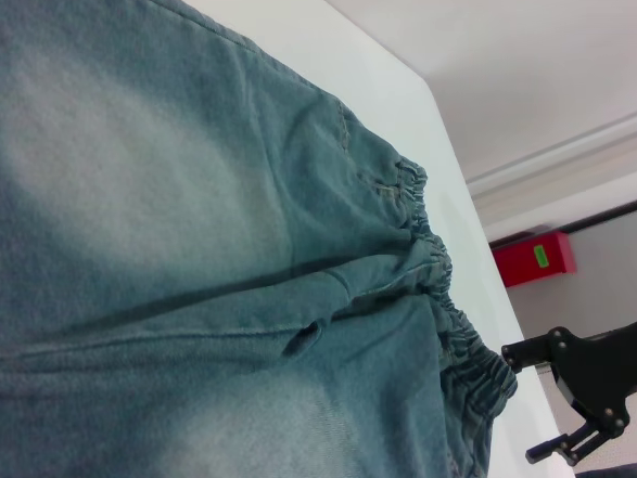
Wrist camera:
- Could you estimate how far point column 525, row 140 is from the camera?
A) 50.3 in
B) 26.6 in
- A) 50.3 in
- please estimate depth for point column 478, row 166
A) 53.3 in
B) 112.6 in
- A) 53.3 in
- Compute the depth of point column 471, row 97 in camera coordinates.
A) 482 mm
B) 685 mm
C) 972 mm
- C) 972 mm
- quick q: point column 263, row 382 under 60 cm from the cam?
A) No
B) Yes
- B) Yes
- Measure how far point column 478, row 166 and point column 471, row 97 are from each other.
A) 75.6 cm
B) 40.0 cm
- B) 40.0 cm
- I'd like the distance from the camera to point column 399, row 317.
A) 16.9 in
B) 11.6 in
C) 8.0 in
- A) 16.9 in
